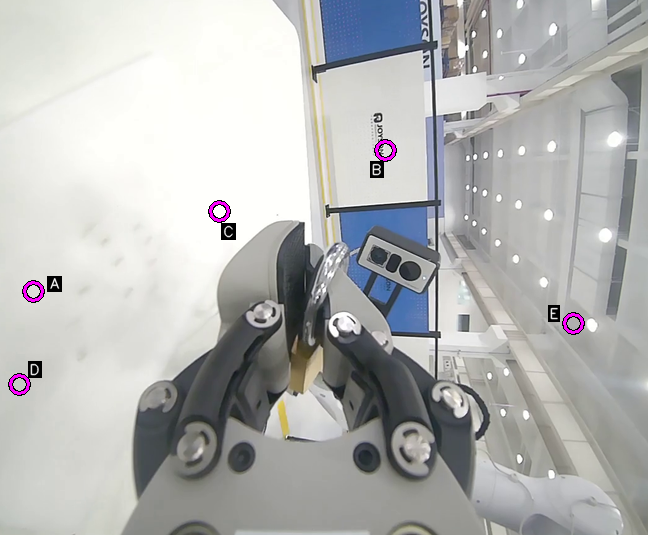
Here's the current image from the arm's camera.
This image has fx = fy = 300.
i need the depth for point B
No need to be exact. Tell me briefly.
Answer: About 278 cm.
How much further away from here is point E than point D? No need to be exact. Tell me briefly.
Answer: Roughly 674 cm.
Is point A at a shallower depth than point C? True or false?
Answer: true
